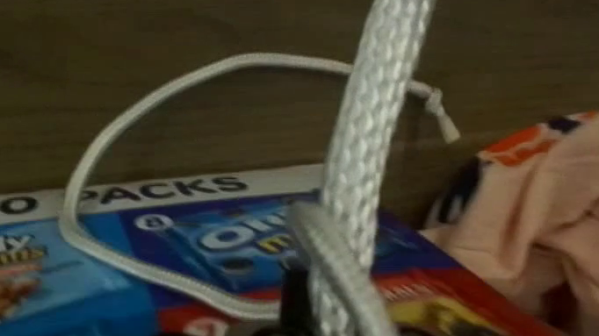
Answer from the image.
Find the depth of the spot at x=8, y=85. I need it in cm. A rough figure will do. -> 28 cm
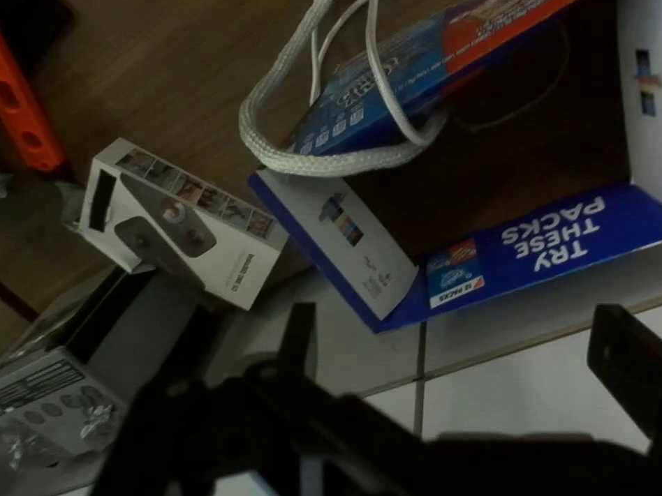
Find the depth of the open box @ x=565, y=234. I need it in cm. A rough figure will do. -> 38 cm
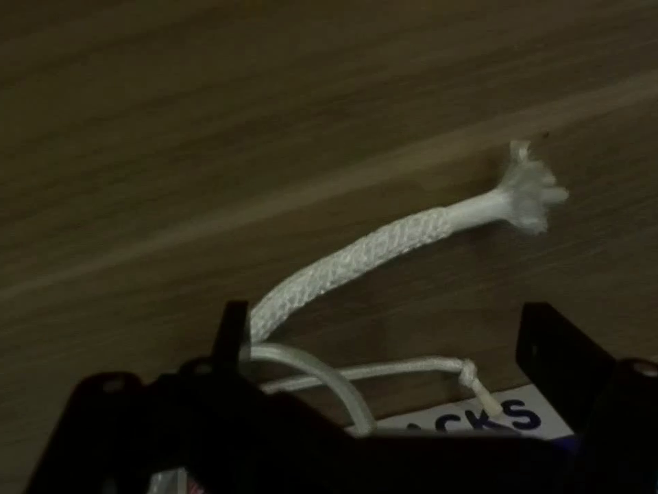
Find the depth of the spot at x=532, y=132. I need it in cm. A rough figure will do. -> 21 cm
